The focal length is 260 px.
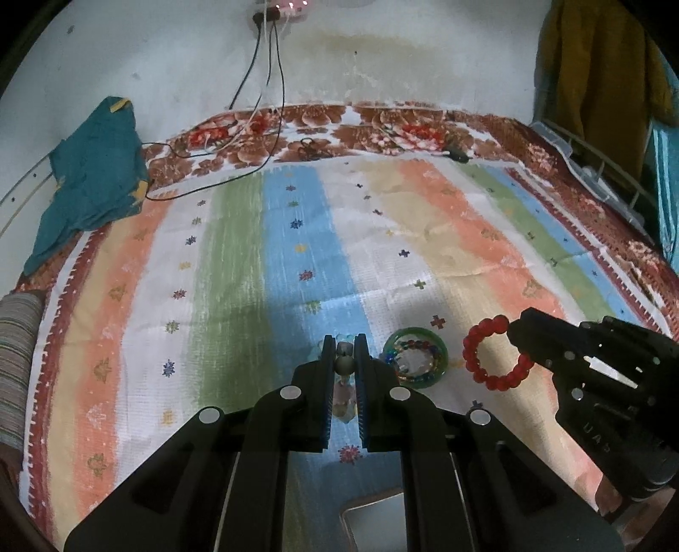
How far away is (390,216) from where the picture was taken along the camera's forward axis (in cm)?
44.3

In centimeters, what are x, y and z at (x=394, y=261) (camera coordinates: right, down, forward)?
(7.1, -2.7, 36.5)

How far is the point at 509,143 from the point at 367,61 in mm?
599

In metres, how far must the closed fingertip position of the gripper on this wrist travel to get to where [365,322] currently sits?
0.17

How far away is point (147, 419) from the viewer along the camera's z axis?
0.649 ft

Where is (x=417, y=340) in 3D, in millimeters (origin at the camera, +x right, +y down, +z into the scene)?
(84, 69, 286)

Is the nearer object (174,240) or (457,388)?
(457,388)

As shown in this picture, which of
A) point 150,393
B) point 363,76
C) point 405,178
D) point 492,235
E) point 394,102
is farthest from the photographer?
point 394,102

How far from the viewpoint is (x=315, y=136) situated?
2.176 ft

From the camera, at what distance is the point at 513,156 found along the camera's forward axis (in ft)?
2.38

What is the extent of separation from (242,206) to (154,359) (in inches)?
12.51

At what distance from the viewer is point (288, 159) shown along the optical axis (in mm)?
597

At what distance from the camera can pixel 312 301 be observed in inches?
12.67

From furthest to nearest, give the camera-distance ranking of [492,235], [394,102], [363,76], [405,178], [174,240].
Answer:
[394,102] → [363,76] → [405,178] → [492,235] → [174,240]

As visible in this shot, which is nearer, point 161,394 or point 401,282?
point 161,394

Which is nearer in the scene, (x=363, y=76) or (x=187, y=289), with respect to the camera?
(x=187, y=289)

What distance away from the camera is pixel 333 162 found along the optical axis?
23.13 inches

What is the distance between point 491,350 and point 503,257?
0.19 meters

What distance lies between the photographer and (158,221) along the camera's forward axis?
1.405 feet

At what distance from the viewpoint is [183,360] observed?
25.2 cm

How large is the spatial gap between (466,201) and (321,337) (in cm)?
42.2

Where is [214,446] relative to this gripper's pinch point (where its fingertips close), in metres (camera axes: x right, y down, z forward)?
(-0.034, 0.009, -0.077)

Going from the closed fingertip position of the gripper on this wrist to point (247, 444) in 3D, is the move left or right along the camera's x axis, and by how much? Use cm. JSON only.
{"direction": "left", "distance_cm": 2.5}

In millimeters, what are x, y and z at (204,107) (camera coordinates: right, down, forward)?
(-466, -580, 636)

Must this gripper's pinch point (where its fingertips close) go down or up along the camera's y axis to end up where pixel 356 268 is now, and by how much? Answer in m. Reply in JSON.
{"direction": "up", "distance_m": 0.052}

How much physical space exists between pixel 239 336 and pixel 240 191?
33.6 cm

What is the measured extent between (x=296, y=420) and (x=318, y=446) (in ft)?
0.04
